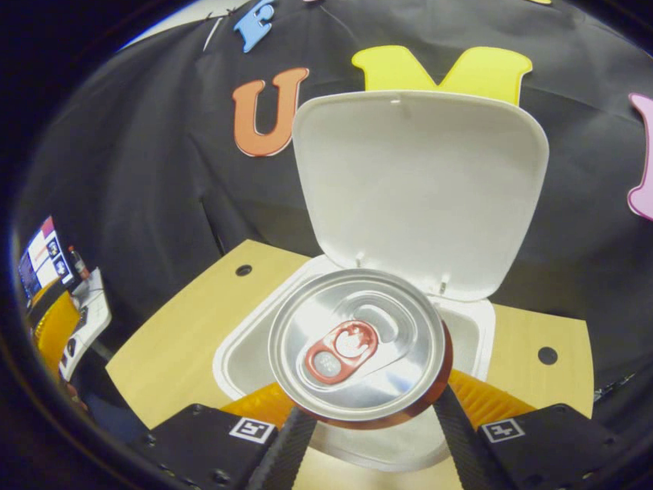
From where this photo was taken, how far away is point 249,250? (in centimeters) 82.6 cm
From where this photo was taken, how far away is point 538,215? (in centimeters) 30.9 cm
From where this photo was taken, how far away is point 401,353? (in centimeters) 7.8 cm
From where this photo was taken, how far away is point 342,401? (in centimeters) 7.2 cm
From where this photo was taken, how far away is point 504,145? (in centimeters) 10.2 cm
